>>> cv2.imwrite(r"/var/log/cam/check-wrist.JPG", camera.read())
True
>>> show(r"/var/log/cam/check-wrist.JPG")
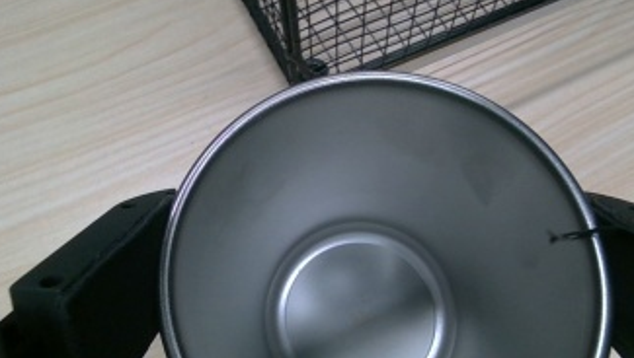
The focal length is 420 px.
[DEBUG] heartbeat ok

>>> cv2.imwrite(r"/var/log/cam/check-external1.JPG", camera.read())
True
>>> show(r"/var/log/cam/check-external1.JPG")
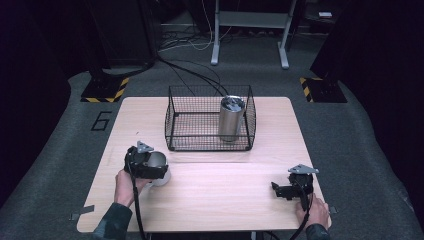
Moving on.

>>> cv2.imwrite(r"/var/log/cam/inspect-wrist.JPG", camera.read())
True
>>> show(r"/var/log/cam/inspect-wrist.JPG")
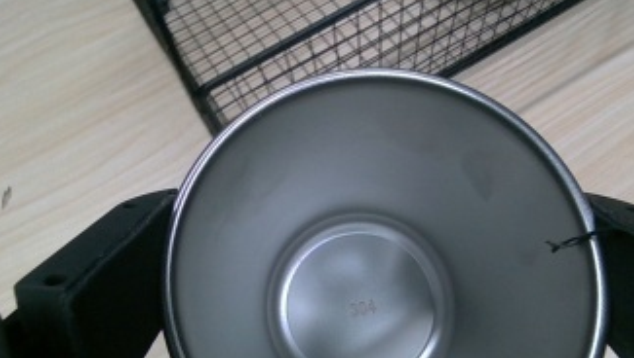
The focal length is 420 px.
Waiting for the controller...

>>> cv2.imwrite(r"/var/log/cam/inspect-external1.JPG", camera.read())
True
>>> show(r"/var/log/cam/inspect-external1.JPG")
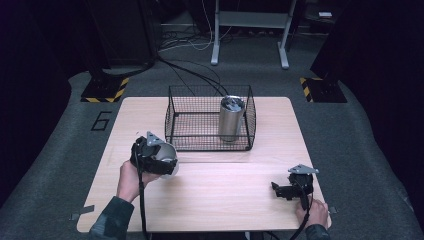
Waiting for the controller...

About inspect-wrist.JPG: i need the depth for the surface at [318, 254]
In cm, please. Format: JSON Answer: {"value_cm": 12.0}
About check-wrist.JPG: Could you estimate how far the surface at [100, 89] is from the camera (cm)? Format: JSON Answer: {"value_cm": 23.1}
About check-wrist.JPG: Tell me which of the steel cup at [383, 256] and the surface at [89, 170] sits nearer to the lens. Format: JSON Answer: {"value": "steel cup at [383, 256]"}
